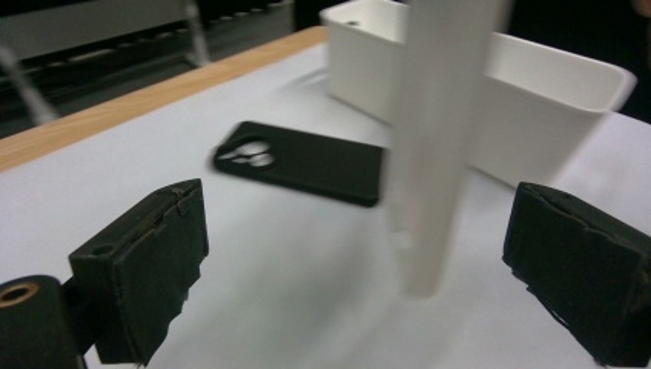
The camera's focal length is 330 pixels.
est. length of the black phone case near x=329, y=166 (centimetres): 15
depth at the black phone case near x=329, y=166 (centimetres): 31
